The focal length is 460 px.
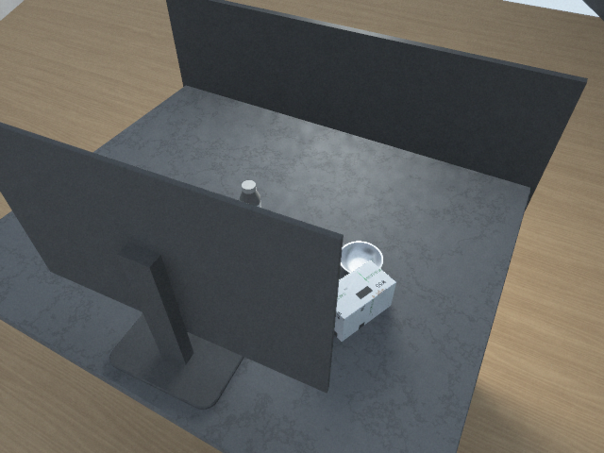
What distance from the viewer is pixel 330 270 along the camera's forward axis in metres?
0.496

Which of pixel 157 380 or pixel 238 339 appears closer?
pixel 238 339

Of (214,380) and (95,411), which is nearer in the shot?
(214,380)

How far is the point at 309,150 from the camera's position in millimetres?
1258

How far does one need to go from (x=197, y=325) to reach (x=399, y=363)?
1.183 feet

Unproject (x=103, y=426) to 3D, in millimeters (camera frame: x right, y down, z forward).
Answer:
(-710, 713, 1657)

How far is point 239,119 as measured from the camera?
4.473 feet

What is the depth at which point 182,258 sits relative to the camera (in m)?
0.617

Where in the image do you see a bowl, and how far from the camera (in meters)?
(360, 255), 0.993 meters

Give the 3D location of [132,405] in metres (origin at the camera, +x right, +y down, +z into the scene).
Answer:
(-0.624, 0.659, 1.709)

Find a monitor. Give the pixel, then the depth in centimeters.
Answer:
[179,267], 63.8 centimeters

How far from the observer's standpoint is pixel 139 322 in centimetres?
87.2

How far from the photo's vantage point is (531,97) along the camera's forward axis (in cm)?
101.2

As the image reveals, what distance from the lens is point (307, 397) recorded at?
78.1 centimetres

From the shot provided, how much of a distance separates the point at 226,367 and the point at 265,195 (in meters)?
0.457

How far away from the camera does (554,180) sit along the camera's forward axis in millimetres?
2593

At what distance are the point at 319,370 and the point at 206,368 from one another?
242mm

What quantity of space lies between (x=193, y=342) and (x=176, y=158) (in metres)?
0.572

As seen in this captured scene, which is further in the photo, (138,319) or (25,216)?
(138,319)

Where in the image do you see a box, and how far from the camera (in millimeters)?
(361, 298), 829 millimeters
